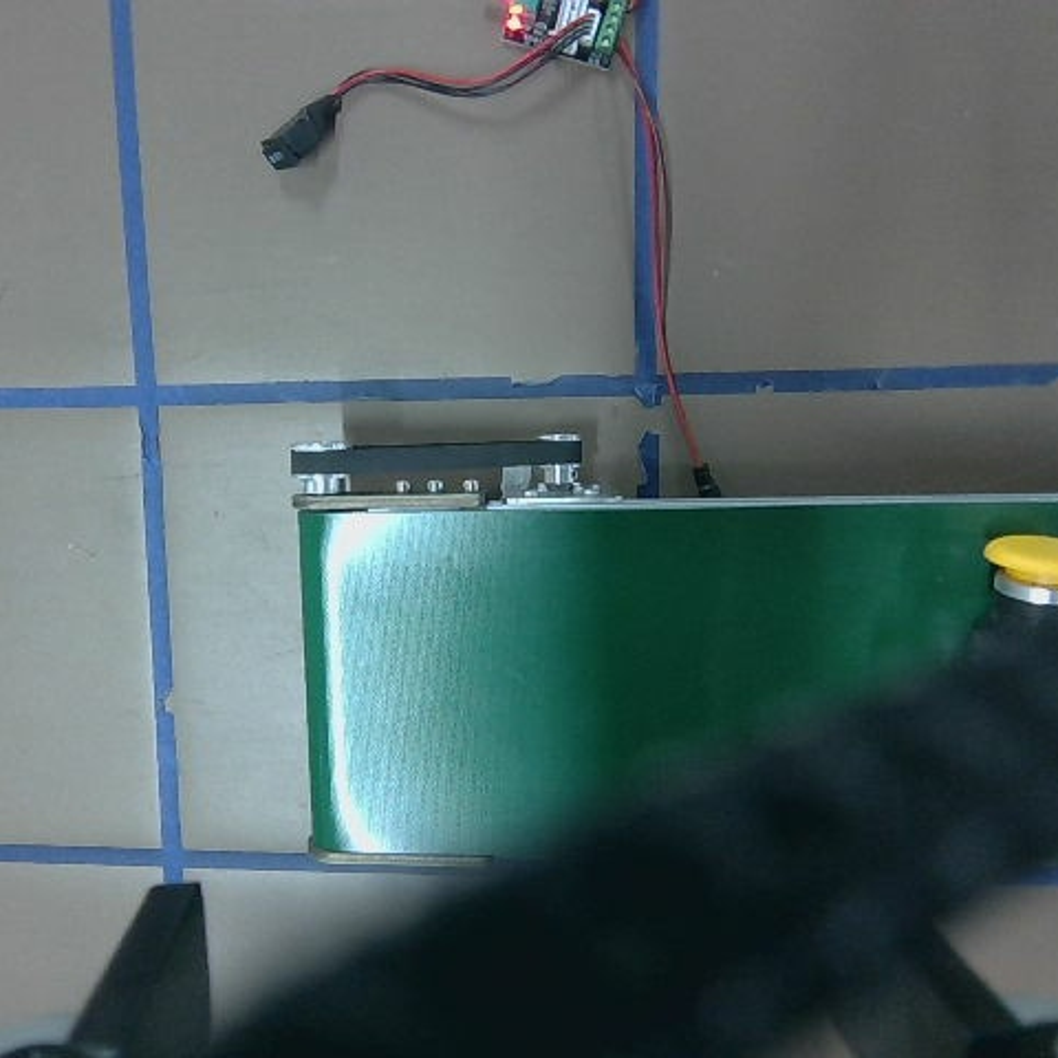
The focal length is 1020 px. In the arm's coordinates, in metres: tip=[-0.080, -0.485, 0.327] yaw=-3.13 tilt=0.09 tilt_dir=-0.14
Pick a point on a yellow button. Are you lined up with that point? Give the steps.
Yellow button: at (1034, 560)
Where the gripper would land: (518, 607)
Offset right in the picture ≈ 0.197 m
Offset up in the picture ≈ 0.020 m
Picture right, in the arm's axes = (cos(yaw), sin(yaw)) = (cos(-3.13), sin(-3.13)) = (-1.000, -0.012)
Picture up, in the arm's axes = (-sin(yaw), cos(yaw)) = (0.012, -1.000)
Move = offset right * picture right + offset up * picture up = 0.197 * (-1.000, -0.012) + 0.020 * (0.012, -1.000) = (-0.197, -0.022) m
Target = tip + move = (-0.080, -0.485) + (-0.197, -0.022) = (-0.277, -0.507) m
Length of the move = sqrt((-0.197)^2 + (-0.022)^2) = 0.198 m
Lined up (within 0.02 m)? 0.198 >= 0.02, so no
